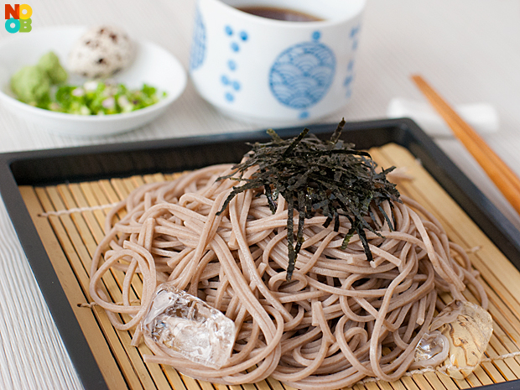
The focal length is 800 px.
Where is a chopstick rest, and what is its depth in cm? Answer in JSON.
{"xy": [437, 123], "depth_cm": 37.3}
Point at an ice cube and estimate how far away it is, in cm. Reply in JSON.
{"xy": [189, 327], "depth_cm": 25.6}
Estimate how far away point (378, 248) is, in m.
0.27
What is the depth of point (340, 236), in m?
0.27
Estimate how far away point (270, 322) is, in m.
0.26
